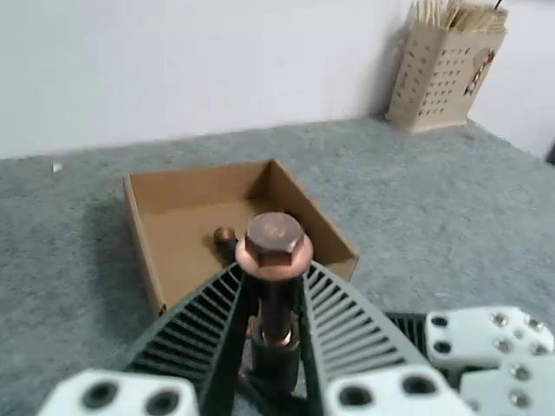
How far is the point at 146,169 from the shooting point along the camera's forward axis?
45.7cm

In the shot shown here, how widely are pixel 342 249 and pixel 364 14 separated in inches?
16.30

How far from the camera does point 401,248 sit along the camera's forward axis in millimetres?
412

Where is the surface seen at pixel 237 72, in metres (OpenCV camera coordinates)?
(-0.054, -0.179, 0.519)

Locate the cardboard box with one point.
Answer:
(143,234)

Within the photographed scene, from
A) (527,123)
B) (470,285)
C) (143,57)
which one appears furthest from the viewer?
(527,123)

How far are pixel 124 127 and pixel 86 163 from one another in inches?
2.56

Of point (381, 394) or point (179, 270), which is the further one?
point (179, 270)

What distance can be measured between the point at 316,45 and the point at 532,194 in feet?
1.226

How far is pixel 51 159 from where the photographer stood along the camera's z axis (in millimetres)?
443

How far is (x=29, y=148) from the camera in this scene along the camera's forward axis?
1.430ft

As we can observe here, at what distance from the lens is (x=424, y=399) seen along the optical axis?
0.231ft

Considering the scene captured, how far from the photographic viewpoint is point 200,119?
531mm

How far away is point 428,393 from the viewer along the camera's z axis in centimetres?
7.3

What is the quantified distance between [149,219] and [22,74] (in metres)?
0.195

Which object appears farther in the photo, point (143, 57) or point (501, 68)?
point (501, 68)

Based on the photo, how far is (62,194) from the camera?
0.397 meters

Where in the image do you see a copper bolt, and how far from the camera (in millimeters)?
(276, 240), 113 millimeters

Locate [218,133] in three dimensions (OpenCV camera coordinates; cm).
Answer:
(-8.5, -10.6, 55.9)
